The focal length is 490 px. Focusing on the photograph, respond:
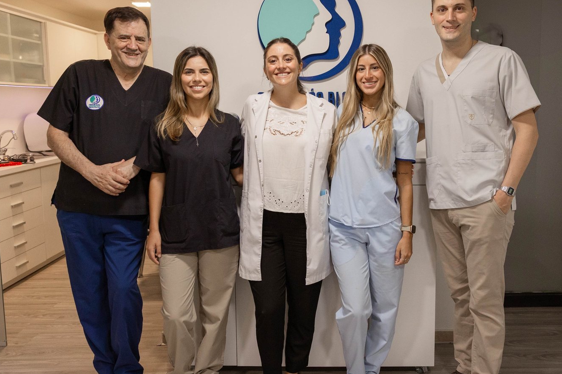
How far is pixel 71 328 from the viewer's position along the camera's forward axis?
3.25 m

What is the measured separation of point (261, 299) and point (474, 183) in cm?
104

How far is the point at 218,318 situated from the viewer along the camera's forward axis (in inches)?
88.5

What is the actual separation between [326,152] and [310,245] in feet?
1.32

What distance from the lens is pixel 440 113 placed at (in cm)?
204

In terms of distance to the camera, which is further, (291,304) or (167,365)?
(167,365)

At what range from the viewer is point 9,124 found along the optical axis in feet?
16.3

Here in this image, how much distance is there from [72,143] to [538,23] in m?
2.85

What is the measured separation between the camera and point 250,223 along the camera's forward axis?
2.12m

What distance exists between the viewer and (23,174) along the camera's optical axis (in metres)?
4.14

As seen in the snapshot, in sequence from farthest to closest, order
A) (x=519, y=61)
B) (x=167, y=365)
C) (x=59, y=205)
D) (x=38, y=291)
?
(x=38, y=291), (x=167, y=365), (x=59, y=205), (x=519, y=61)

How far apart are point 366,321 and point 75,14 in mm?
5944

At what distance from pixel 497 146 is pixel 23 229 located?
375 centimetres

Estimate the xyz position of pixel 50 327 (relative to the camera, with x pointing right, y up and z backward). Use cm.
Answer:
(-146, -89, -327)

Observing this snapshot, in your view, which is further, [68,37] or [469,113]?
[68,37]

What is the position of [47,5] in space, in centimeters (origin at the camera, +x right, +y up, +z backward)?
(-268, 211, -576)

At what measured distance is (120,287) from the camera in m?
2.32

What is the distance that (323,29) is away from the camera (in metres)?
2.43

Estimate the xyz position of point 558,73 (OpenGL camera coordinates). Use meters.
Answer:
(1.83, 0.74, -3.04)

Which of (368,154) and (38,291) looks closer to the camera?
(368,154)

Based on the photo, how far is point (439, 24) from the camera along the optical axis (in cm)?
199

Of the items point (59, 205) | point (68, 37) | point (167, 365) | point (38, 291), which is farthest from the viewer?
point (68, 37)

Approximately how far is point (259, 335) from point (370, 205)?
777 mm
